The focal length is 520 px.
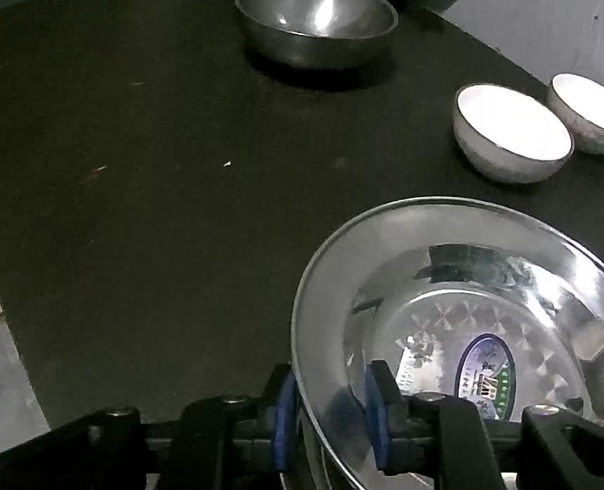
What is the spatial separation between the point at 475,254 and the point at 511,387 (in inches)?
2.28

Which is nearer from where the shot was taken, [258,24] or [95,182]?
[95,182]

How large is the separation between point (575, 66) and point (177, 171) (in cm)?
37.8

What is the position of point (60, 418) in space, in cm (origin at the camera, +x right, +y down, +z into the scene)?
(-10.5, 7.4, 19.9)

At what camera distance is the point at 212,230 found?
281 mm

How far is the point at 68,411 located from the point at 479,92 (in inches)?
12.97

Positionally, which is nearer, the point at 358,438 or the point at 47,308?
the point at 358,438

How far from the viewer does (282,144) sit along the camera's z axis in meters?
0.338

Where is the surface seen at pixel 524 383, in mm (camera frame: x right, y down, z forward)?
(88, 55, 188)

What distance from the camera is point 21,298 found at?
23.5 cm

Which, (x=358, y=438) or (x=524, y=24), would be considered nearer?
(x=358, y=438)

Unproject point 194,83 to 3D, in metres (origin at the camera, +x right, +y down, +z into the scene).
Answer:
(-0.081, -0.121, 0.373)

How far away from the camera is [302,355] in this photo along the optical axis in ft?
0.526

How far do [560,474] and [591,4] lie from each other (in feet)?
1.527

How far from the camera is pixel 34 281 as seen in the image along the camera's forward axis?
24.2 cm

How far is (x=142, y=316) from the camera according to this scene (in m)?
0.239

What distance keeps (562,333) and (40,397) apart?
229 millimetres

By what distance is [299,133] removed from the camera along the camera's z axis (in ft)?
1.141

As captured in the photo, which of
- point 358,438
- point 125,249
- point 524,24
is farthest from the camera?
point 524,24

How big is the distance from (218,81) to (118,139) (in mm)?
97

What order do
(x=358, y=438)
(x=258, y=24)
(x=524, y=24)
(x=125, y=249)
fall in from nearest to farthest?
(x=358, y=438) < (x=125, y=249) < (x=258, y=24) < (x=524, y=24)

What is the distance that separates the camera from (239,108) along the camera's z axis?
1.179ft

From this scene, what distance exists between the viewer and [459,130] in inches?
12.97
